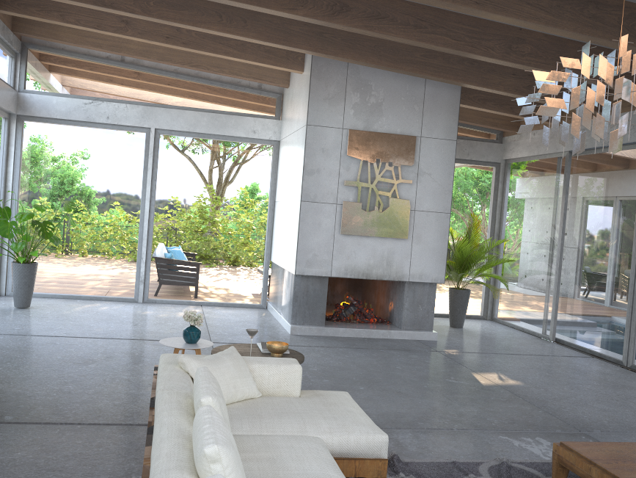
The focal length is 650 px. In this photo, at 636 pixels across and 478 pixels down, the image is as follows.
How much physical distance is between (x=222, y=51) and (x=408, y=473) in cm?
615

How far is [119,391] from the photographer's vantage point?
17.1 feet

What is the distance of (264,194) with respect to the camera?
10331 mm

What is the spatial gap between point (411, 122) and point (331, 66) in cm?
128

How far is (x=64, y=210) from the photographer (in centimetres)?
968

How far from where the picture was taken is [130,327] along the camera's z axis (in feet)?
25.9

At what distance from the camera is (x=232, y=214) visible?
10231 mm

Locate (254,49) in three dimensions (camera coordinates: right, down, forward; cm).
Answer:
(-83, -249, 852)

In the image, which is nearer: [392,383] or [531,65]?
[392,383]

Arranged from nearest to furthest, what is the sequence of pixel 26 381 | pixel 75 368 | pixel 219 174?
pixel 26 381 < pixel 75 368 < pixel 219 174

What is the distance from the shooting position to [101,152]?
9755 mm

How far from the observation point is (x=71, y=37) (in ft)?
29.7

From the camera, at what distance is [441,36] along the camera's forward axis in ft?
21.9

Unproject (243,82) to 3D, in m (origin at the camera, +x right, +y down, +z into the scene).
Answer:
(-1.17, -2.46, 10.17)

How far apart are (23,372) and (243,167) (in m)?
5.40

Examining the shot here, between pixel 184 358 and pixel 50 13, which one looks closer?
pixel 184 358

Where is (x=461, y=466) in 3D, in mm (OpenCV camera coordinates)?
(909, 1447, 4180)

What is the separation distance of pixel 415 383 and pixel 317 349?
157 centimetres

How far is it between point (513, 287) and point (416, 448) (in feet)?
21.8

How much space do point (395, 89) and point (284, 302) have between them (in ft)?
10.5

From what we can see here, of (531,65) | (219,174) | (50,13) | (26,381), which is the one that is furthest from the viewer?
(219,174)

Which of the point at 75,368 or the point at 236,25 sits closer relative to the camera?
the point at 75,368

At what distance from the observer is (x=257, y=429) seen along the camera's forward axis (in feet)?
12.3
